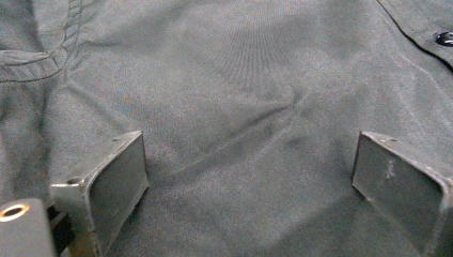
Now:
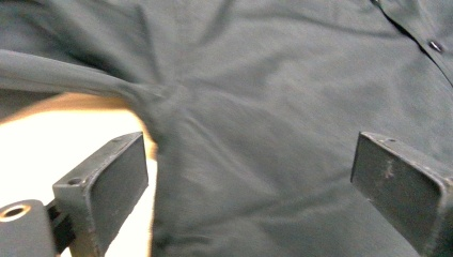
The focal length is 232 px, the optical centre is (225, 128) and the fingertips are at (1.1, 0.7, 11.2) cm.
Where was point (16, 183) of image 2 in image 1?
out of view
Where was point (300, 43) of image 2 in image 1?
out of view
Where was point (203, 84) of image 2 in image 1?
[90, 45]
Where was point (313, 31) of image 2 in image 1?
out of view
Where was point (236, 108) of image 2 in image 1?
[128, 67]
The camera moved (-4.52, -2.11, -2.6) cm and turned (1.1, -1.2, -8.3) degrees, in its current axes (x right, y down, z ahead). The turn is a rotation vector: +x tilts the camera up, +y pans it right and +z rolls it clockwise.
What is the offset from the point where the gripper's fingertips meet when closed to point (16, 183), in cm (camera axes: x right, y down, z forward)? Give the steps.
In image 1: out of view, so can't triangulate
Depth by eye: about 12.1 cm
Right of the camera = (x - centre x) * depth / focal length = (16 - 225) * 12.1 / 232 = -10.9 cm
Down from the camera = (y - centre y) * depth / focal length = (183 - 128) * 12.1 / 232 = 2.9 cm
Offset = (right, down, depth) - fingertips = (-10.9, 2.9, 12.1) - (1.1, 0.7, 11.2) = (-12.0, 2.2, 0.9) cm
Between the fingers? no
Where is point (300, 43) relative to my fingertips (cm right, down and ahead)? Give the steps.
In image 1: out of view, so can't triangulate
Depth by eye: about 16.6 cm
Right of the camera = (x - centre x) * depth / focal length = (300 - 225) * 16.6 / 232 = 5.4 cm
Down from the camera = (y - centre y) * depth / focal length = (43 - 128) * 16.6 / 232 = -6.1 cm
Offset = (right, down, depth) - fingertips = (5.4, -6.1, 16.6) - (1.1, 0.7, 11.2) = (4.3, -6.8, 5.4) cm
Between the fingers? no
